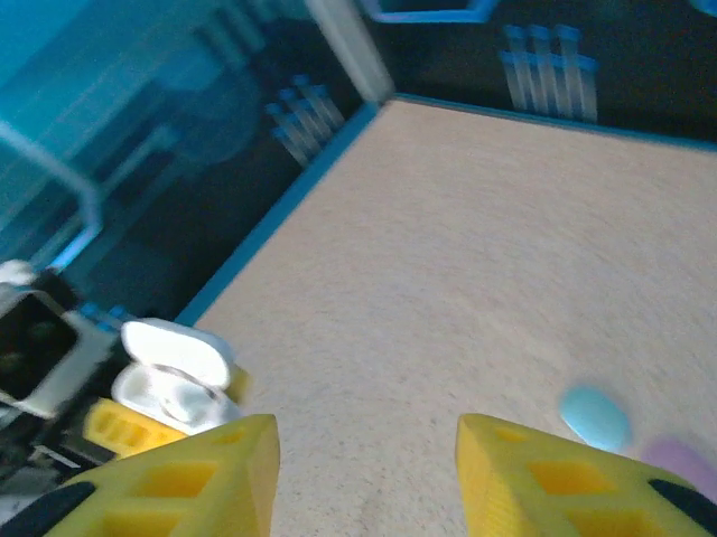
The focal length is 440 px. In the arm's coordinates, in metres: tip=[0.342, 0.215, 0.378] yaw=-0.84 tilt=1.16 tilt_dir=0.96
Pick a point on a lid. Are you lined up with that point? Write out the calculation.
Lid: at (155, 341)
Where the gripper would land if lowered straight down: below the image
Gap right in the image ~ -0.117 m
Gap up in the image ~ 0.063 m
Image right, in the arm's axes = (cos(yaw), sin(yaw)) = (cos(-0.84), sin(-0.84)) = (0.667, -0.745)
Image up, in the arm's axes = (-sin(yaw), cos(yaw)) = (0.745, 0.667)
Move = gap right * image right + gap up * image up = -0.117 * (0.667, -0.745) + 0.063 * (0.745, 0.667) = (-0.031, 0.129) m
Goal = tip + move = (0.342, 0.215) + (-0.031, 0.129) = (0.311, 0.344) m
Length of the move = sqrt((-0.031)**2 + 0.129**2) = 0.133 m
Lined up (within 0.02 m)? 0.133 >= 0.02, so no
